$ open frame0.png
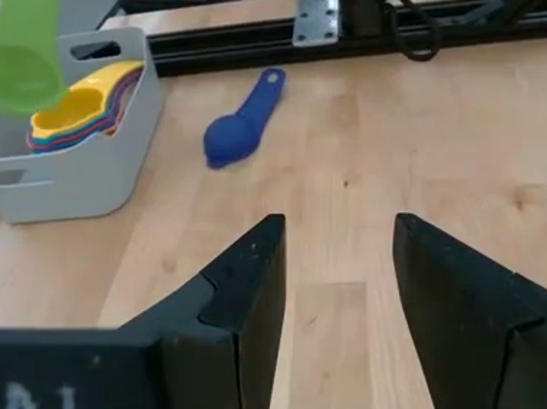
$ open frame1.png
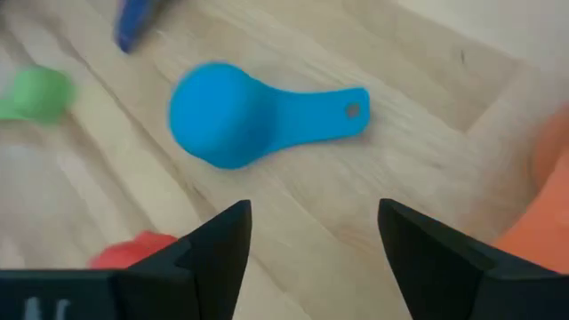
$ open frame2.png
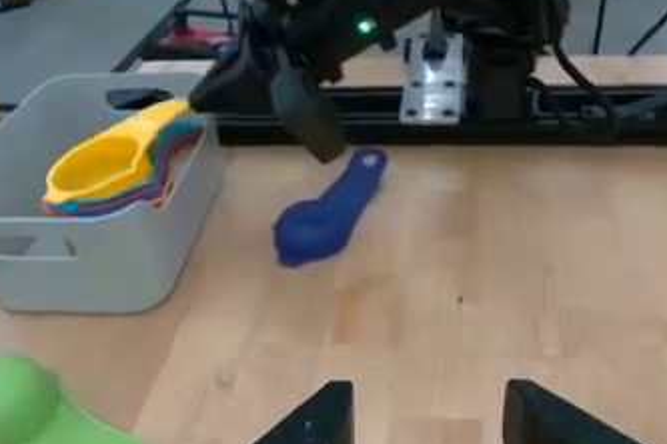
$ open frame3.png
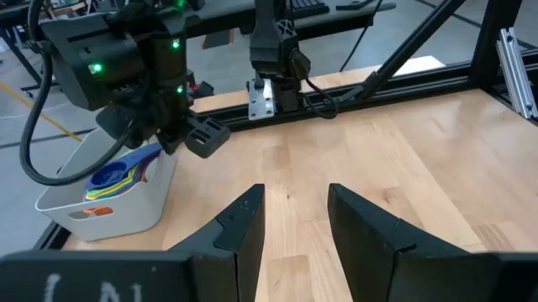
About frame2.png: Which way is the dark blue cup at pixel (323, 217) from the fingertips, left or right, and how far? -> Left by 4.5 cm.
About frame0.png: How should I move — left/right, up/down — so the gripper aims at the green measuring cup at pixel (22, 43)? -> Left by 20.4 cm, up by 2.3 cm.
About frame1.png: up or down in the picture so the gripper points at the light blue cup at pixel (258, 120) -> Up.
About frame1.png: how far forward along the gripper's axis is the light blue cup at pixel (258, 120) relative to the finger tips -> ~8.2 cm.
